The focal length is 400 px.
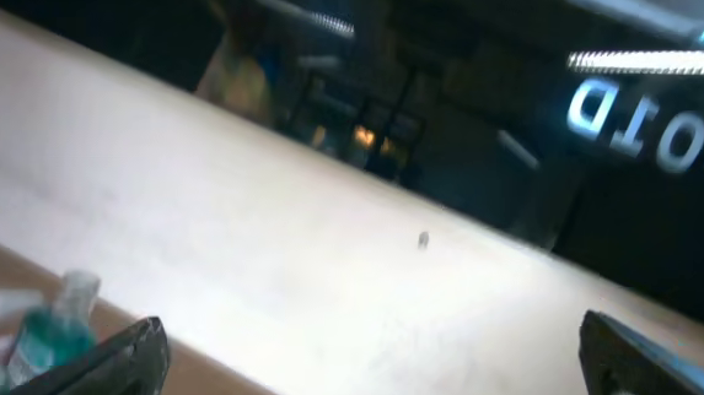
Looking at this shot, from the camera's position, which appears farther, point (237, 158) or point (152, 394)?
point (237, 158)

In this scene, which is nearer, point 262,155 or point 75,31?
point 262,155

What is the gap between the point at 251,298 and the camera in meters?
0.668

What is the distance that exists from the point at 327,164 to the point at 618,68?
0.550 metres

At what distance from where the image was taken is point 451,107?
0.729 m

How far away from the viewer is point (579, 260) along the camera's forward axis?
684 mm

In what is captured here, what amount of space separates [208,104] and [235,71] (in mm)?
90

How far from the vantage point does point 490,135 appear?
723 millimetres

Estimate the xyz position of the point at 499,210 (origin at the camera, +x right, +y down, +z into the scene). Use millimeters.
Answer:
(264, 23, 706)

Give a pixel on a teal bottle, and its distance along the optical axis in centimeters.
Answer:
(55, 333), 34.1 centimeters

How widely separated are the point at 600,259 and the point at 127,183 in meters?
0.839

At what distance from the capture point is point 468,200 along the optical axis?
2.330 feet

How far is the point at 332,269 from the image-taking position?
65.2 cm

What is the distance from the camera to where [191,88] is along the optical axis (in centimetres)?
75.0

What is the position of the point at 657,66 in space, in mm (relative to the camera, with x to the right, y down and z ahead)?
(542, -232, 685)

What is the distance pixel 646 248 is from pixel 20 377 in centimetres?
86.2

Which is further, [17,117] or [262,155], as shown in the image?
[17,117]

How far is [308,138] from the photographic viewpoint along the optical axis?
0.728 m
